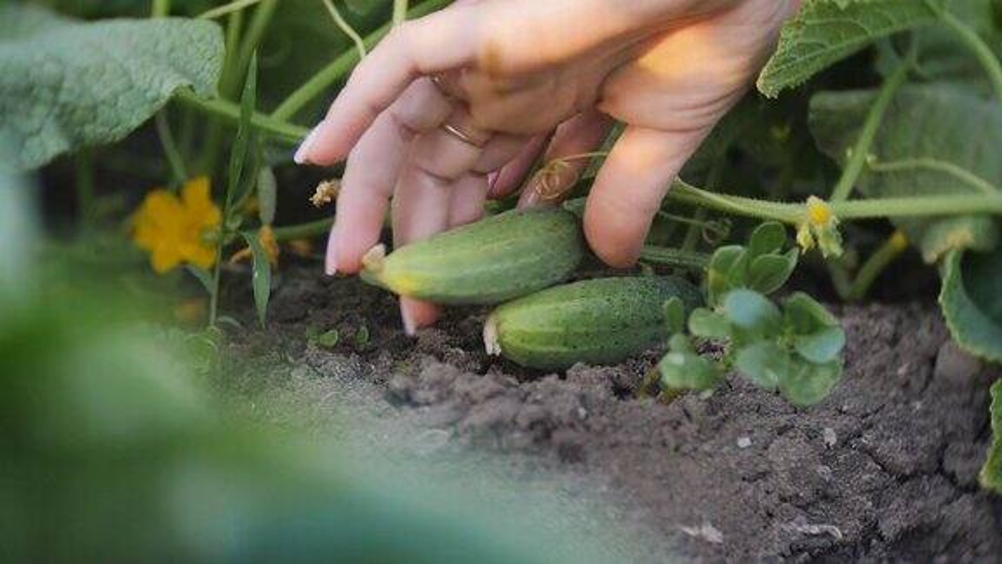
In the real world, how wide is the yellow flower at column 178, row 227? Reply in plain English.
Close to 45 millimetres.
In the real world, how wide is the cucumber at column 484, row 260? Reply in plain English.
Close to 32 millimetres.
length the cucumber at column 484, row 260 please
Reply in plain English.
About 88 millimetres.
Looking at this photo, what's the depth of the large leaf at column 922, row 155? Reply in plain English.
Depth: 1082 millimetres.
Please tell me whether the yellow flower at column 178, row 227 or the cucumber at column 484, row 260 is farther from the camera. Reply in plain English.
It's the yellow flower.
